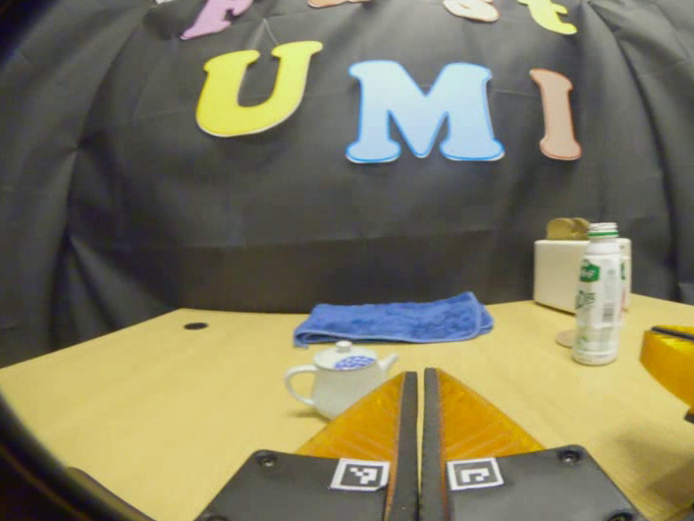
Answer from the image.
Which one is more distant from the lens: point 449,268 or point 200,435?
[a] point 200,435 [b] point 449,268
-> [b] point 449,268
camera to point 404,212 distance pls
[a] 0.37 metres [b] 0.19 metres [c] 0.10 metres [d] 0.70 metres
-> [d] 0.70 metres
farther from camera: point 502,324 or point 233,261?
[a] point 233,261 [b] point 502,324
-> [a] point 233,261
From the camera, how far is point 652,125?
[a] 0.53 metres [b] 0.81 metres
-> [a] 0.53 metres
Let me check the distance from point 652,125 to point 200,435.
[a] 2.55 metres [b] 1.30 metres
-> [b] 1.30 metres
